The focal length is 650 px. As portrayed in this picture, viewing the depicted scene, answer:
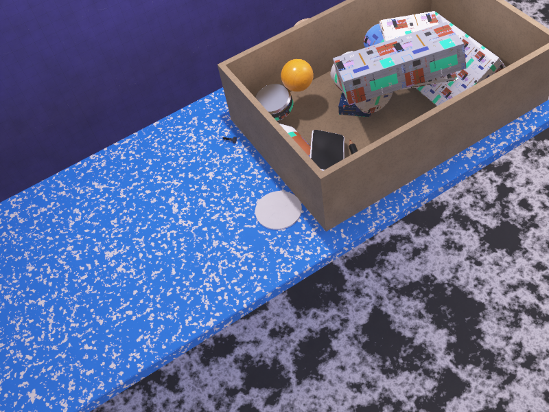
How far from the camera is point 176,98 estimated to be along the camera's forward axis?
184.5 cm

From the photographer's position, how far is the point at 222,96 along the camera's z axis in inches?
63.12

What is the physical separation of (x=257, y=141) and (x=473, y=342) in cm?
90.0

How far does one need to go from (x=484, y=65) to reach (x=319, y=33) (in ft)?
1.225

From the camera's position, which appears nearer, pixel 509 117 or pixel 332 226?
pixel 332 226

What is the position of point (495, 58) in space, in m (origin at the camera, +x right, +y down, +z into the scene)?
(0.463, -0.309, 1.374)

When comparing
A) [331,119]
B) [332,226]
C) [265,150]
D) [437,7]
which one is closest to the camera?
[332,226]

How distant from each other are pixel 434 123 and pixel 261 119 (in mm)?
343

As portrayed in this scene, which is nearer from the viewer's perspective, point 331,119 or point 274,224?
point 274,224

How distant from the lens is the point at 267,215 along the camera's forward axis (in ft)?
4.476

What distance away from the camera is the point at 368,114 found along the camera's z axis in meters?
1.490

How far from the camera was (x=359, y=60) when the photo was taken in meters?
1.365

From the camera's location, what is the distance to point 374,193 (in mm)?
1330

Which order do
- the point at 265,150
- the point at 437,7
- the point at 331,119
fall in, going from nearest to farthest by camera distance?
the point at 265,150 → the point at 331,119 → the point at 437,7

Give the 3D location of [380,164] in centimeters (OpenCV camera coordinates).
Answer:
(20.6, -8.0, 126.8)

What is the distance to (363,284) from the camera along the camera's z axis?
6.577 ft

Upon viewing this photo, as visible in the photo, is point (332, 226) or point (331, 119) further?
point (331, 119)

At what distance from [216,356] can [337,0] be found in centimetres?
110.8

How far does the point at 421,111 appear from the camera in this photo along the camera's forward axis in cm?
148.8

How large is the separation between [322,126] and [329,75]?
167 millimetres

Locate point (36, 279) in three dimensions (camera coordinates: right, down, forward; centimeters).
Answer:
(-49.0, 15.2, 134.4)

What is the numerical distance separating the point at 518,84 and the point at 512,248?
2.636ft

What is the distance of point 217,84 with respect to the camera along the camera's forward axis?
189.7 centimetres
